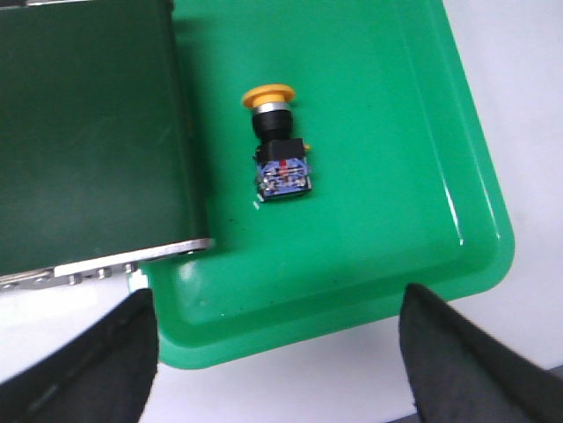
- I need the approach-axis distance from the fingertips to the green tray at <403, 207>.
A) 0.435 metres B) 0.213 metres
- B
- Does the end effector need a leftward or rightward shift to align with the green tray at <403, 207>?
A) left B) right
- B
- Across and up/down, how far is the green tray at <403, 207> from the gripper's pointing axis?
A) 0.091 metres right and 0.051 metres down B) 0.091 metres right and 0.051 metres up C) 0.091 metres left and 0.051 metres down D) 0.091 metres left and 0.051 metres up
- A
